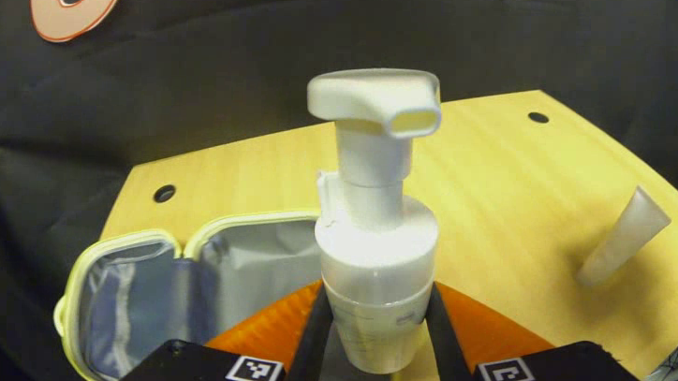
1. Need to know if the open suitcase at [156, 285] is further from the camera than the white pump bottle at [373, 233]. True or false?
true
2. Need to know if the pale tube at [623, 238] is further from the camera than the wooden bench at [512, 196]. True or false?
false
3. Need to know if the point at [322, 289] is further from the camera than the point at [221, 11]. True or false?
false
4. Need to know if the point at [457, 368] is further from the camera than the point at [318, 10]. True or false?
false
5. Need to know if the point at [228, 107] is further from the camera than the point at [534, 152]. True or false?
true
